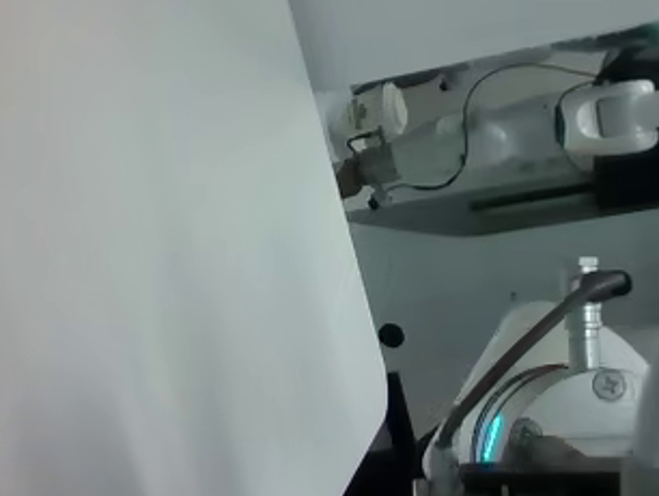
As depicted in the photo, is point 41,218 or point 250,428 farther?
point 250,428

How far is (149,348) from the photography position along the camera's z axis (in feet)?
1.771

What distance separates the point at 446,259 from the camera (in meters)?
2.115

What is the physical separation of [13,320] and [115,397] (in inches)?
2.75

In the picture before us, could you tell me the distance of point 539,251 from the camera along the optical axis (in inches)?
81.42

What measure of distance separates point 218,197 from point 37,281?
167 mm

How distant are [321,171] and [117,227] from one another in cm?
25.2

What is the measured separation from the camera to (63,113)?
50.4 cm

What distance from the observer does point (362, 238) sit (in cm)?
213.9

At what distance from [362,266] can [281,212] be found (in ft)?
4.816

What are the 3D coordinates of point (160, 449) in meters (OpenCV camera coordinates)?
(-0.069, 0.082, 0.534)

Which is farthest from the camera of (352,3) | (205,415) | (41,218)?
(352,3)

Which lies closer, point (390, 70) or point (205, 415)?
point (205, 415)

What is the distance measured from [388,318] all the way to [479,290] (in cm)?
16.6

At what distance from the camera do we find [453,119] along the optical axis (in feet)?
6.183

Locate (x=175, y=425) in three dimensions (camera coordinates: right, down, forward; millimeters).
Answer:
(-64, 75, 549)

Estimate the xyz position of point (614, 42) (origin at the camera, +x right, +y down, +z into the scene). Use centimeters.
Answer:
(33.1, -23.9, 153.0)

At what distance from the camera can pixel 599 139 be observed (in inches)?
72.34

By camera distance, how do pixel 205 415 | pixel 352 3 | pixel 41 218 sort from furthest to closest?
pixel 352 3
pixel 205 415
pixel 41 218

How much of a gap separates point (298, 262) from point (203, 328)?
132 millimetres

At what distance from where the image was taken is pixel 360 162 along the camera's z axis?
1.941 m

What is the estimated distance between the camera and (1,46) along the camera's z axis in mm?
471

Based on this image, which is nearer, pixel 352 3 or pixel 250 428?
pixel 250 428
